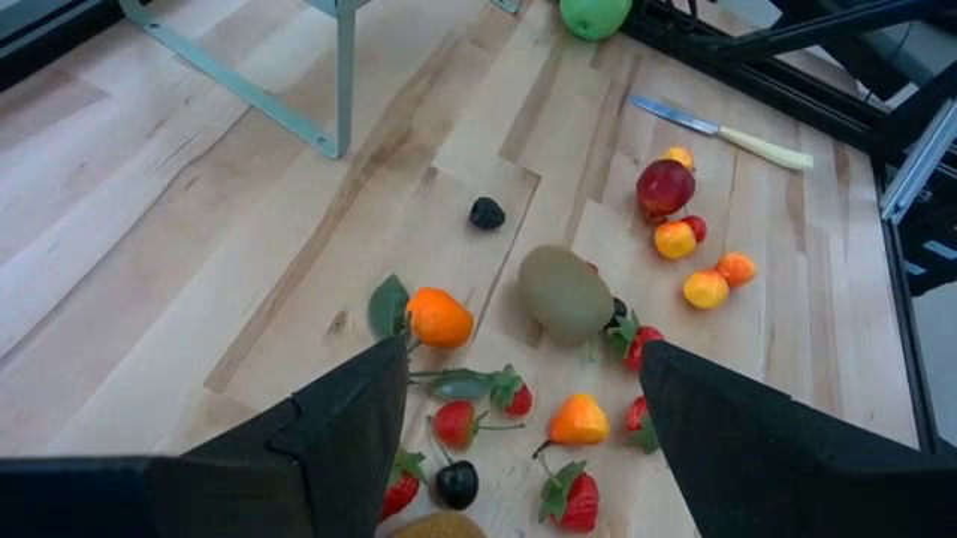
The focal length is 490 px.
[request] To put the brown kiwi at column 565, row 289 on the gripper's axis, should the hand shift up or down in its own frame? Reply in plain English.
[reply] In the gripper frame, the vertical direction toward the brown kiwi at column 565, row 289 is down.
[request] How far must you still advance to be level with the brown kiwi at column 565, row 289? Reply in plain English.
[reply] Along where the gripper points, the separation between its tips and the brown kiwi at column 565, row 289 is 201 mm.
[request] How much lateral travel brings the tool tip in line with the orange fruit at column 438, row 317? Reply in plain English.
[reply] The lateral move that lines the hand up with the orange fruit at column 438, row 317 is 37 mm to the left.
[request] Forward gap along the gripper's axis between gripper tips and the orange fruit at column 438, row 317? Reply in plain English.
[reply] Moving straight along its axis, the tool tip reaches the level of the orange fruit at column 438, row 317 after 163 mm.
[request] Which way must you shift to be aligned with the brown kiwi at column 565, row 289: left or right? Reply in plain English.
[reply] To reach the brown kiwi at column 565, row 289, the hand has to go right.
